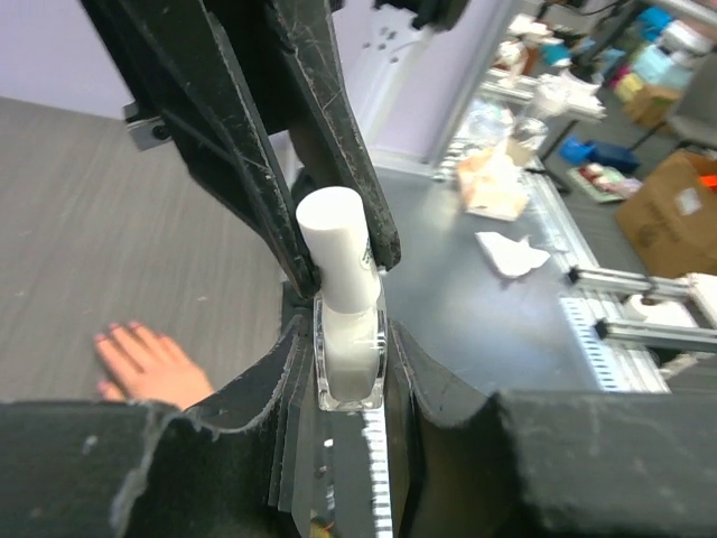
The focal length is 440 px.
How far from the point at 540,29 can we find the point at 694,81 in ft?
8.85

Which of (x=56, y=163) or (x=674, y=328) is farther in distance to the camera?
(x=674, y=328)

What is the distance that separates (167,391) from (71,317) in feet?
0.52

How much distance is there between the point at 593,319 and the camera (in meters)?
0.73

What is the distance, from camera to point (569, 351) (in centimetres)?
66.1

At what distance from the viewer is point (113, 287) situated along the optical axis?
521 mm

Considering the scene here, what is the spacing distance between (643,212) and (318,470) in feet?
8.88

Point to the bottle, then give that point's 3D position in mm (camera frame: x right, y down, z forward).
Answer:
(350, 364), at (-3, 25, 116)

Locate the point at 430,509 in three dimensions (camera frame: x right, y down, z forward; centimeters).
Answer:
(1.0, 3.4, 6.2)

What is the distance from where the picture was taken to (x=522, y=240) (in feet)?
2.49

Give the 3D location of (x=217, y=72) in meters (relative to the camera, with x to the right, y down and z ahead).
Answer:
(-0.033, -0.046, 0.101)

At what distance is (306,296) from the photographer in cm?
11.0

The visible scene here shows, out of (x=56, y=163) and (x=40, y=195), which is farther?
(x=56, y=163)

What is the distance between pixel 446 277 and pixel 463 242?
10.2cm

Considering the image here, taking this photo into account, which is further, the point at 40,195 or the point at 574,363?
the point at 574,363

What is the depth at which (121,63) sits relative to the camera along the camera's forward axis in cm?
13.7

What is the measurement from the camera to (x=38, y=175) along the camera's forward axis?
0.60 m

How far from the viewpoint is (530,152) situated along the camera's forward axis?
36.03 inches
